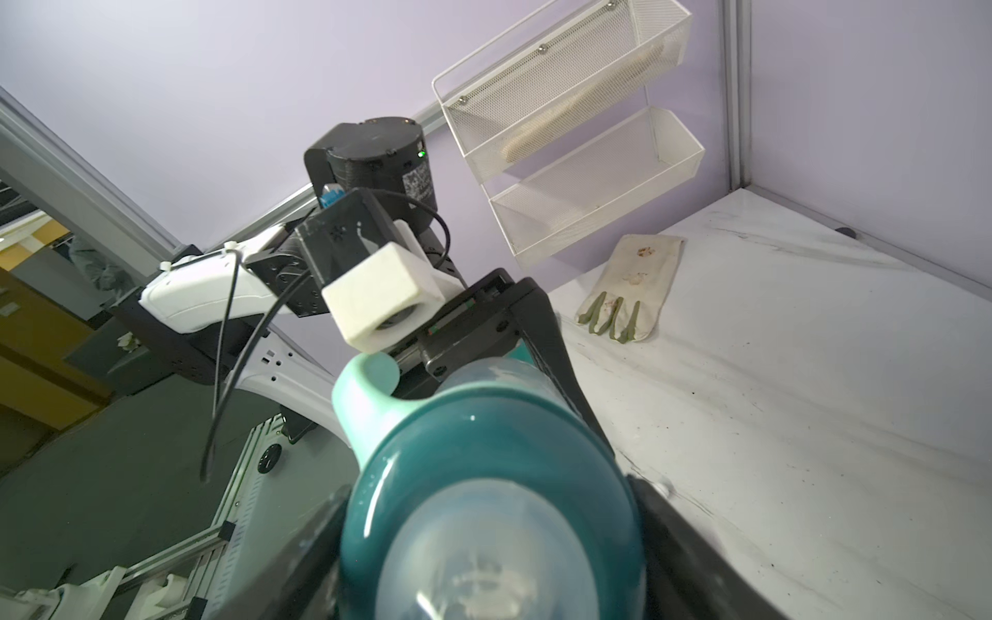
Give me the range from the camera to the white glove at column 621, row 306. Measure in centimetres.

about 62.7 centimetres

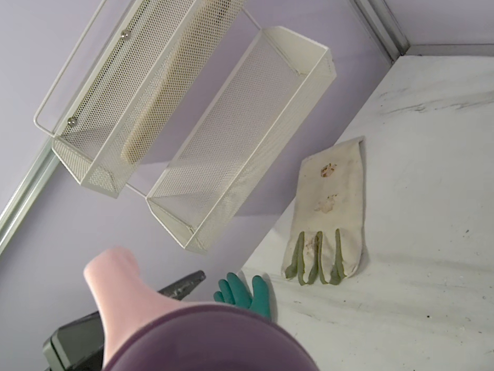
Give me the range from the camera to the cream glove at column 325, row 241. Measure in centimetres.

about 55.9 centimetres

